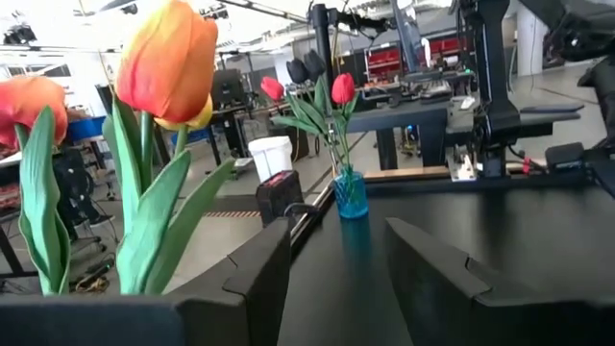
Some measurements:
The distance between the camera and point <87, 29> comes out to 4.28 m.
Point <221, 216> has a depth from the camera of 3.09 m.
In terms of distance to the camera, between point <573, 266> and point <307, 154> the larger belongs to point <307, 154>.
The estimated depth of point <225, 245> from the camera is 2.48 m.
Seen from the camera, point <428, 161> lies at a depth of 1.09 m.
Point <285, 144> is at a depth of 3.13 m.
